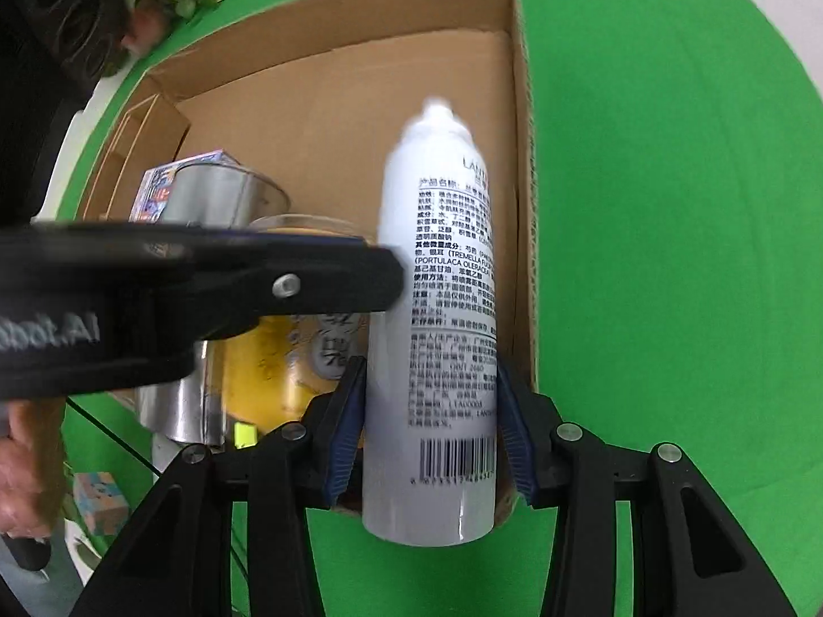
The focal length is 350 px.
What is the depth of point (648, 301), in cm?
18.0
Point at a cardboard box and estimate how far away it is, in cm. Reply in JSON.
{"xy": [312, 86], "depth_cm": 27.0}
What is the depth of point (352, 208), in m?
0.226
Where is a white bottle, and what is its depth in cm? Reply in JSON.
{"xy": [431, 357], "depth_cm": 10.5}
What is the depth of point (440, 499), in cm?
9.2
